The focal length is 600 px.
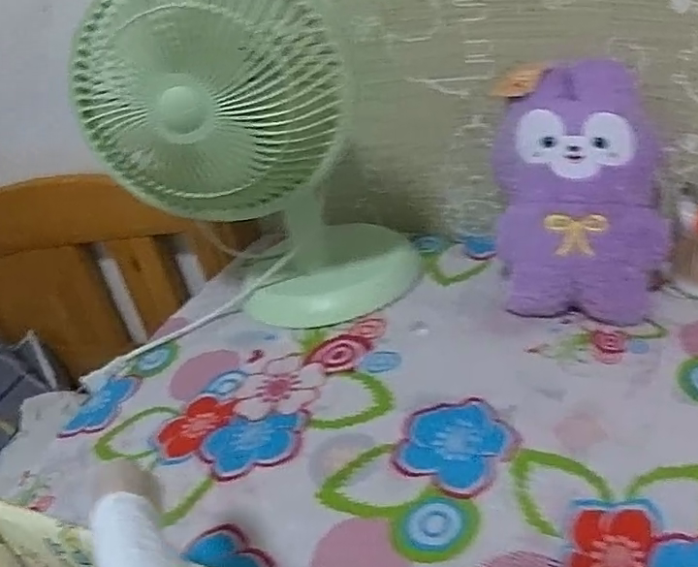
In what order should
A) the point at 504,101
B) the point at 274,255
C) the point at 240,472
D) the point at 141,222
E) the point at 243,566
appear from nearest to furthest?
the point at 243,566
the point at 240,472
the point at 504,101
the point at 274,255
the point at 141,222

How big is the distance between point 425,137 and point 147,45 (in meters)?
0.292

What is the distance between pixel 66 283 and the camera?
87.6 cm

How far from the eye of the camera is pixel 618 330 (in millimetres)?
423

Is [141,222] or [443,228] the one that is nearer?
[443,228]

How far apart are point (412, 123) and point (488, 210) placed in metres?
0.114

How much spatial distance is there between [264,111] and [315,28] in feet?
0.212

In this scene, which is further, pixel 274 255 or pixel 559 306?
pixel 274 255

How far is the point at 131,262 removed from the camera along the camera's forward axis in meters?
0.790

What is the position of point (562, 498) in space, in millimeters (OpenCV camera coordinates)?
(119, 114, 298)

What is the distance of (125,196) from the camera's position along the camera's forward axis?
72.2 cm

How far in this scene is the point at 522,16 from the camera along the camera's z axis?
1.568 feet

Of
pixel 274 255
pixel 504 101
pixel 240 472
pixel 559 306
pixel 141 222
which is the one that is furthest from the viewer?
pixel 141 222

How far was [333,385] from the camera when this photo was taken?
42.8 centimetres

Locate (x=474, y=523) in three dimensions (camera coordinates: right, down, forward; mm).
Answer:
(68, 126, 295)

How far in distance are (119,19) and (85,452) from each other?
1.058ft

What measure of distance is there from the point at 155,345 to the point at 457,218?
319 millimetres

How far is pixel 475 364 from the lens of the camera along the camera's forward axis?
1.373ft

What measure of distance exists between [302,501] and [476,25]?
1.394ft

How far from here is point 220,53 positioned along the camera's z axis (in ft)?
1.186

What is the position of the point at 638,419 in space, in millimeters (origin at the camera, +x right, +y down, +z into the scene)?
(183, 77, 339)

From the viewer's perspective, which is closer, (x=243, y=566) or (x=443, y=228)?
(x=243, y=566)

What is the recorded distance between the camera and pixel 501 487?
0.314m
